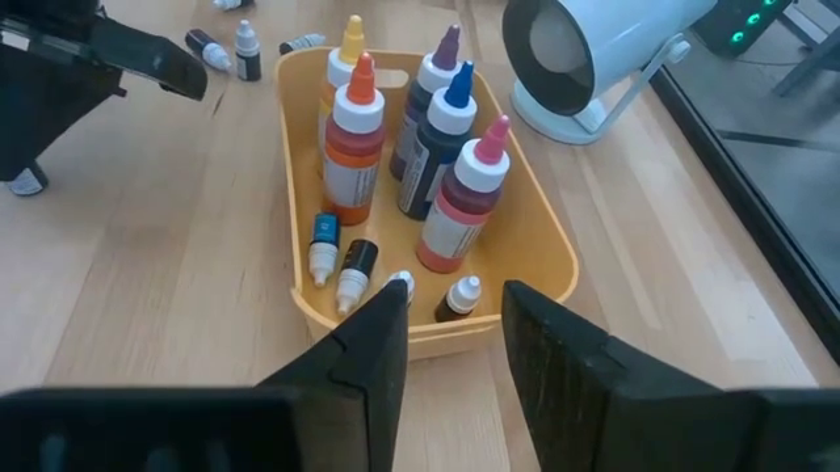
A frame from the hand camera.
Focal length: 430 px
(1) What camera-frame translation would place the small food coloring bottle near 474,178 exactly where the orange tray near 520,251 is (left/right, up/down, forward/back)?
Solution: 34 mm right, 40 mm down and 38 mm forward
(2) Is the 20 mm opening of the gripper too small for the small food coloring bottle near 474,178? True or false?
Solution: true
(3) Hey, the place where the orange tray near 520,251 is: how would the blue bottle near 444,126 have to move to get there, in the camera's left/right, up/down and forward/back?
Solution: 48 mm right, 74 mm down and 13 mm forward
